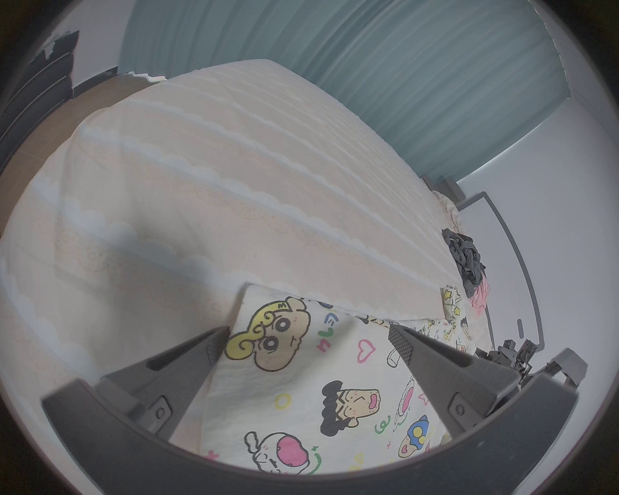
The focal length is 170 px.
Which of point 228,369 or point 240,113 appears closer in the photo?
point 228,369

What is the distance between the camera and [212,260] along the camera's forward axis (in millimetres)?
100

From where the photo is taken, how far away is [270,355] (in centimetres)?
8.9

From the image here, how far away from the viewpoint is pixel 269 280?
11.7 cm

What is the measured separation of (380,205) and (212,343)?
31.3 centimetres

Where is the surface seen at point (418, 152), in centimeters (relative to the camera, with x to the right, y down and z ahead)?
(100.1, -86.5, 121.9)

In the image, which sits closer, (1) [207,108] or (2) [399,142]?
(1) [207,108]

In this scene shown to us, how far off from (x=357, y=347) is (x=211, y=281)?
0.420 feet

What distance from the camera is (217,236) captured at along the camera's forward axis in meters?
0.109

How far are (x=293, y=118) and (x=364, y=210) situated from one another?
21.8 cm

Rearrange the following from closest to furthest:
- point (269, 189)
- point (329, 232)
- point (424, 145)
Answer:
point (269, 189)
point (329, 232)
point (424, 145)

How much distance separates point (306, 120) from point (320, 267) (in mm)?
313

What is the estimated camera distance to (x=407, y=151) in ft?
4.016

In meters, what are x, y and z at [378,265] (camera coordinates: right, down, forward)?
(0.088, 0.022, 0.202)

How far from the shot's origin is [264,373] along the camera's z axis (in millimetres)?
84

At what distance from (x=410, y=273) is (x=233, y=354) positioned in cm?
26.9

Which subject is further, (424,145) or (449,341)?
(424,145)

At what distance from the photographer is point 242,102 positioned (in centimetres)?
20.5

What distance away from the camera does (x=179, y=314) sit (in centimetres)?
7.6

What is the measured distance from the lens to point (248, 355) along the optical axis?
82 millimetres

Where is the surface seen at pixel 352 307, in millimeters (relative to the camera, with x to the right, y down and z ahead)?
(41, 56, 149)

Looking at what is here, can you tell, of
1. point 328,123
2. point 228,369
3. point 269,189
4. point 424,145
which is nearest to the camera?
point 228,369

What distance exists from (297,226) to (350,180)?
162 mm
